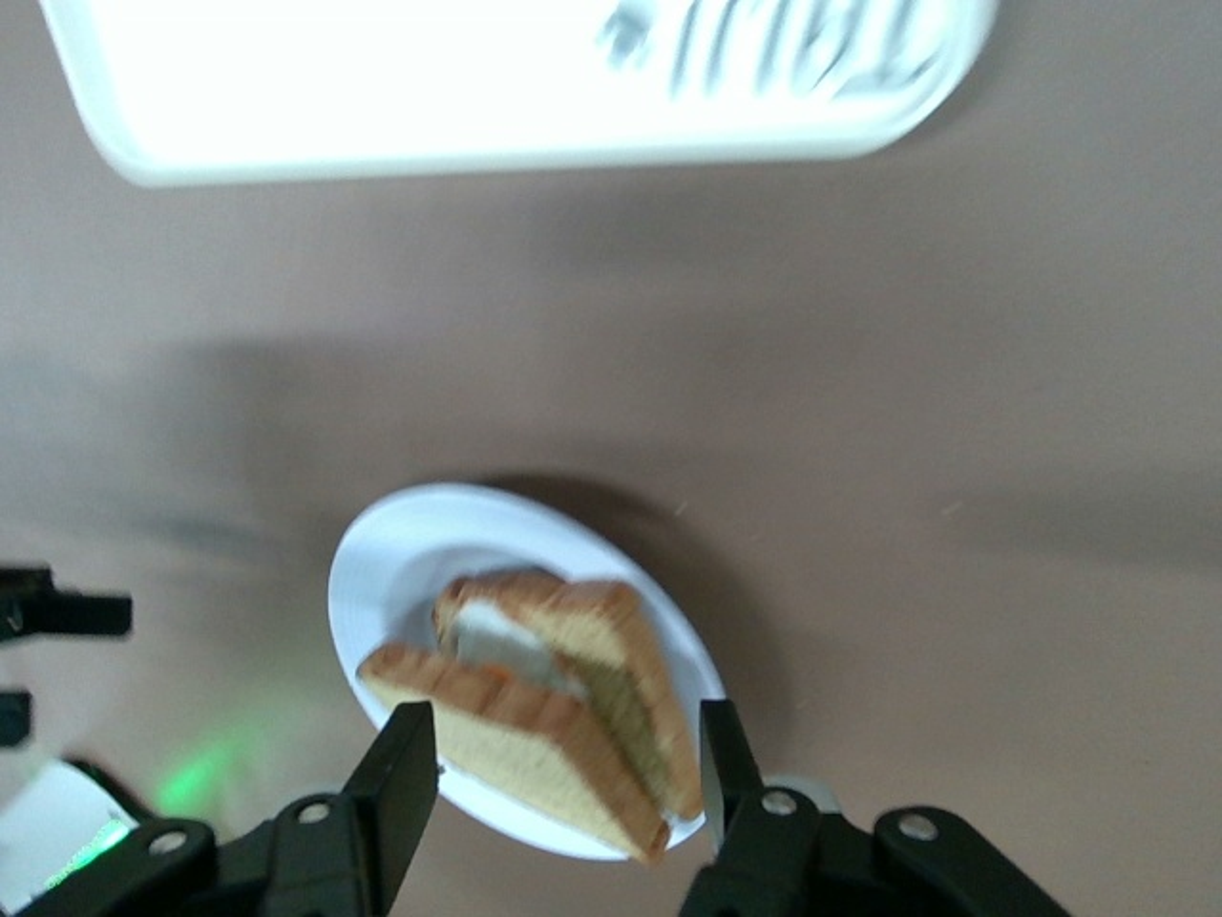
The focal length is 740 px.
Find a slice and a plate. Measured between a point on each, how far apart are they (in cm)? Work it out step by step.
Slice: at (531, 740), depth ~ 27.3 cm
Plate: at (426, 535), depth ~ 32.8 cm
Difference across the image ~ 8.8 cm
Depth difference = 32.8 - 27.3 = 5.5 cm
Total distance = sqrt(difference across the image**2 + depth difference**2) = sqrt(8.8**2 + 5.5**2) = 10.4 cm
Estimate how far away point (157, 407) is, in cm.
41.9
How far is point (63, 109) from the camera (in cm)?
35.4
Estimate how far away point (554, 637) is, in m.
0.294
